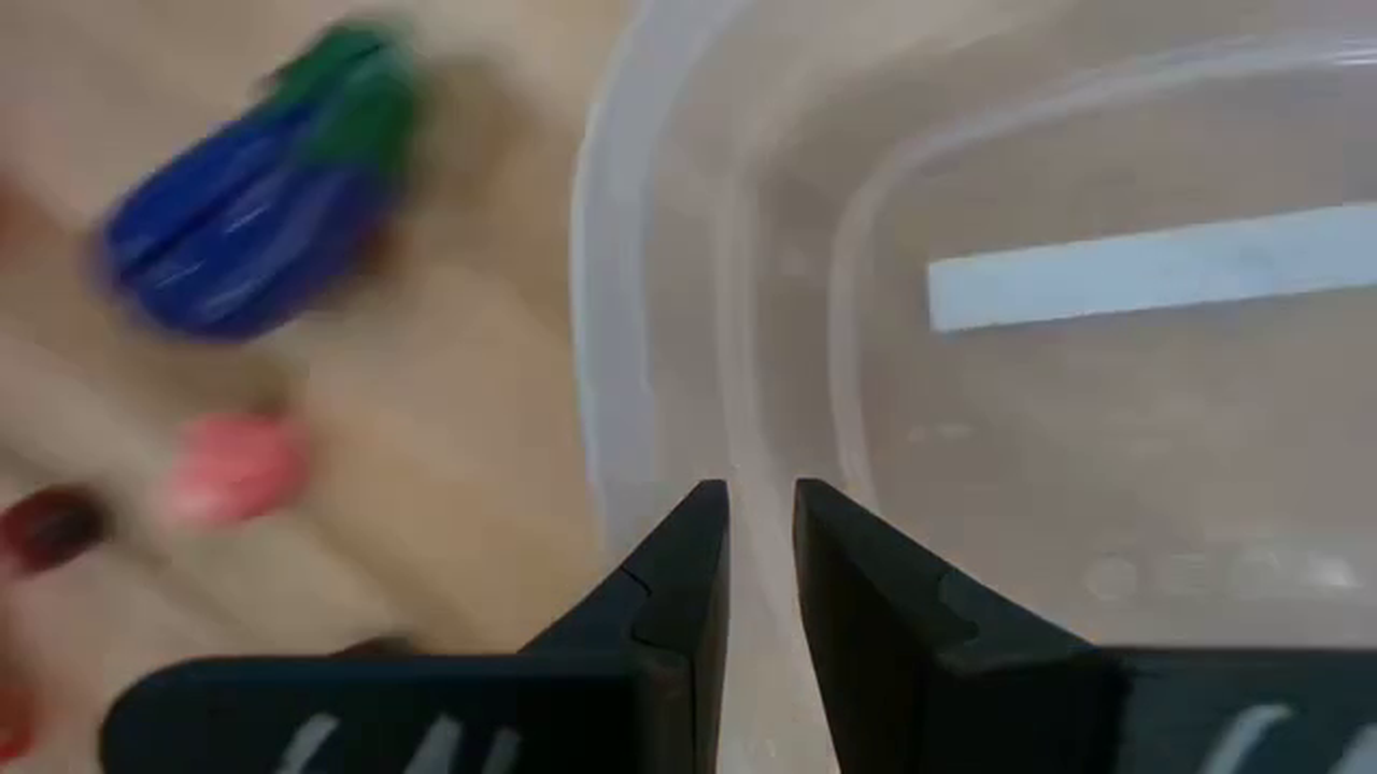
Along whichever side is longest, how long is the purple eggplant in metres? Leave out the unit. 0.065
Depth of the purple eggplant from the viewer in metres? Leave out the unit. 0.121
